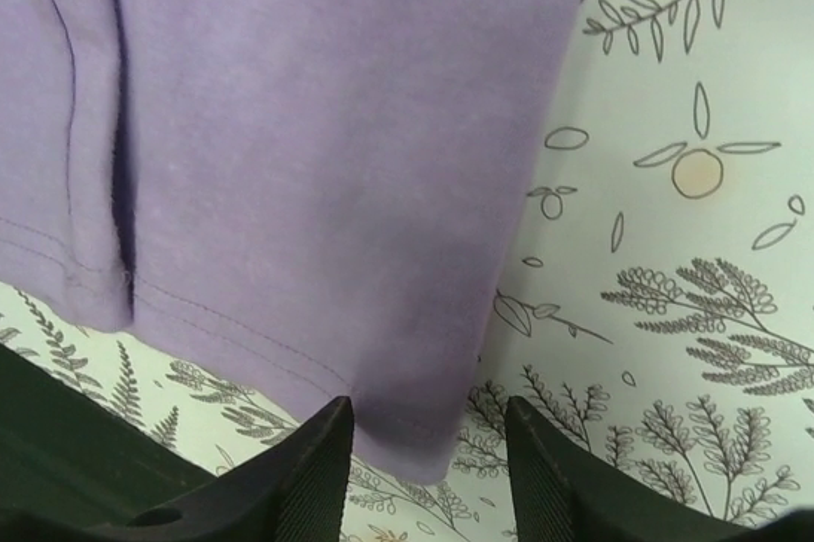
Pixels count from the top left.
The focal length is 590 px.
Operator: Quick one: fingertip distance to the lavender shirt near (319, 133)?
Robot: about 7.1 centimeters
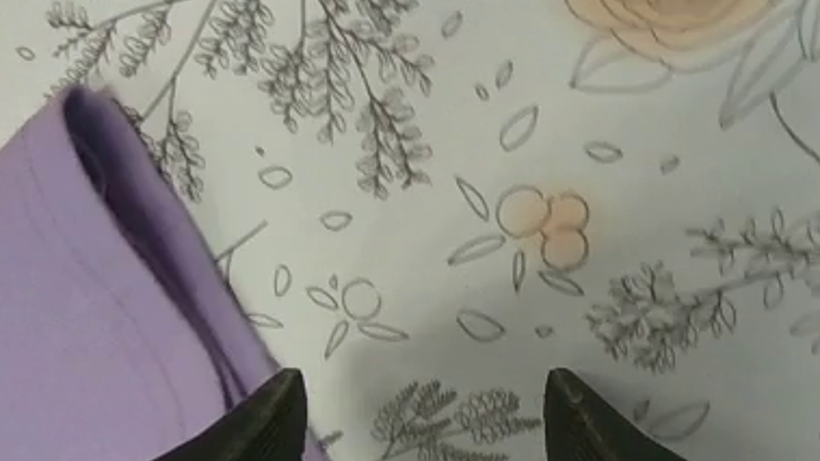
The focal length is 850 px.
Operator: Quick one: fingertip distance to the lavender shirt near (53, 334)?
Robot: about 9.7 centimeters
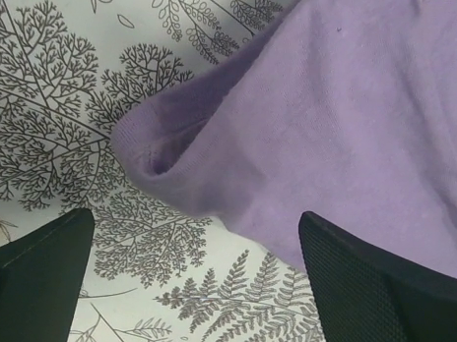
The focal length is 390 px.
Operator: Quick one: fingertip distance to the lavender shirt near (366, 114)?
Robot: about 8.2 centimeters
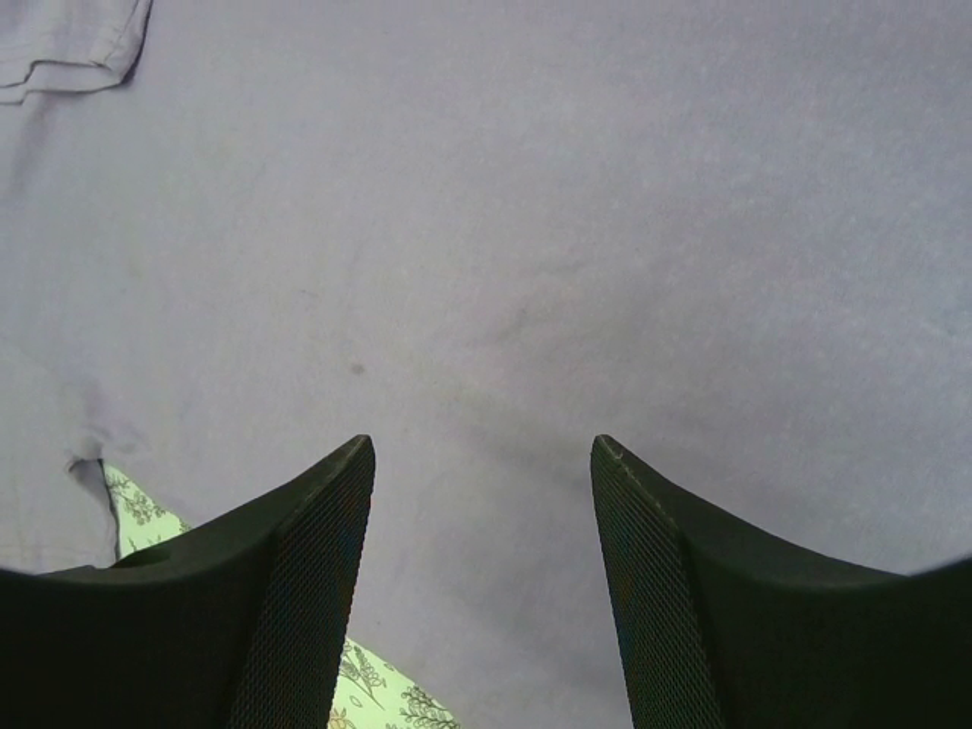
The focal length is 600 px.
Operator: Quick one: fingertip distance to the cloth near (58, 44)?
Robot: about 34.0 centimeters
